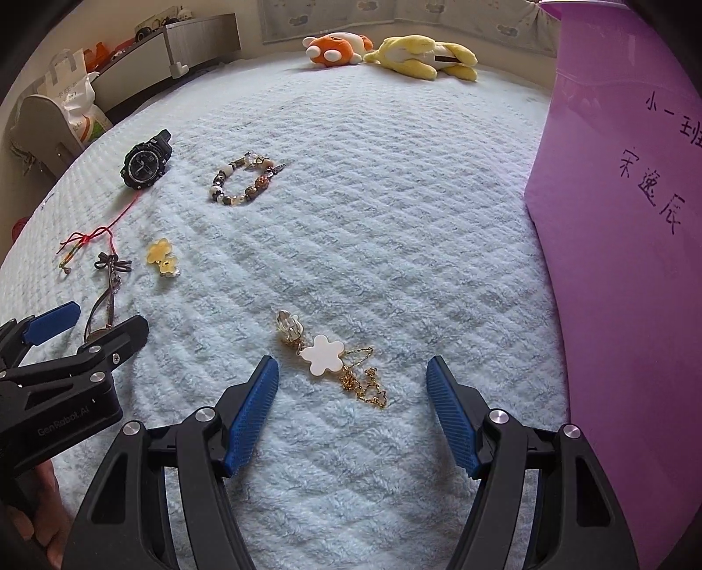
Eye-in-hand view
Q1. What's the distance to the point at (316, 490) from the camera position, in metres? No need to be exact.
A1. I'd estimate 0.09 m.

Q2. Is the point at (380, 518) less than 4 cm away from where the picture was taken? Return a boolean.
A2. false

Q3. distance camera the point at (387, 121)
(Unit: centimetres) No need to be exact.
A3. Roughly 25 cm.

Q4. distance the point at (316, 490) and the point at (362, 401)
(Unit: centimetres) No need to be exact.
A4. About 4 cm apart.

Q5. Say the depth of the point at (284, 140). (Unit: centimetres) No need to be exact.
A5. It's roughly 23 cm from the lens.

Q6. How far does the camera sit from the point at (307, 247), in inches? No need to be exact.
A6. Estimated at 6 in.

